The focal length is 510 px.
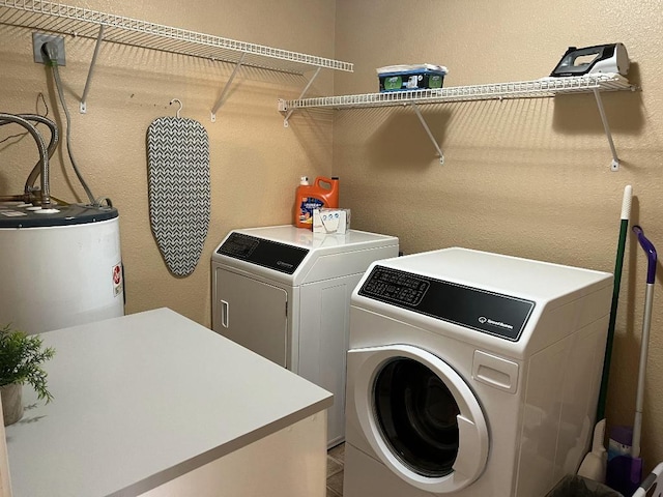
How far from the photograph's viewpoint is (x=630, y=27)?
1.90 meters

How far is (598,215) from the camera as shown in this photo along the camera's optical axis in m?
2.04

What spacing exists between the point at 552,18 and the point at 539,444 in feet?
5.41

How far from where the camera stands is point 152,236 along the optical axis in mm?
2393

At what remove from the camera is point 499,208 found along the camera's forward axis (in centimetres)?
234

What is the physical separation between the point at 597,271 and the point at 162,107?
1.98 m

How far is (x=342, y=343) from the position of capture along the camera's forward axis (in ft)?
7.87

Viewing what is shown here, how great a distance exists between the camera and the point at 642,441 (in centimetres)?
201

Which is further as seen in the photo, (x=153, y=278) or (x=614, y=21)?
(x=153, y=278)

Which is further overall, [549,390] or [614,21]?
[614,21]

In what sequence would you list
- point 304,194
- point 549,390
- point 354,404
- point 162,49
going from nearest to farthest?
point 549,390 → point 354,404 → point 162,49 → point 304,194

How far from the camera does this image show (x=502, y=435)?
4.94 feet

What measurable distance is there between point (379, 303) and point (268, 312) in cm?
65

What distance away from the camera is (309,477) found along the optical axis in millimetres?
1053

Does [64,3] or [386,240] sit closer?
[64,3]

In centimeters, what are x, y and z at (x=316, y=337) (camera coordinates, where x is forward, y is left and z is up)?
(227, 7, -39)

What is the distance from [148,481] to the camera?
0.80m

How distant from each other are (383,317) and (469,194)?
954mm

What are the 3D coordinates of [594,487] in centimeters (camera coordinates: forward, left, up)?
(177, -91, -83)

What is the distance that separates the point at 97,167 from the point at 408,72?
1.39 meters

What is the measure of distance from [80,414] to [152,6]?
1.92 meters

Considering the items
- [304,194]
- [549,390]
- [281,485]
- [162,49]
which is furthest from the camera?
[304,194]

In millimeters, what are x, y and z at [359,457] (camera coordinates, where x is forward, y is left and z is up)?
(1951, -109, -797)
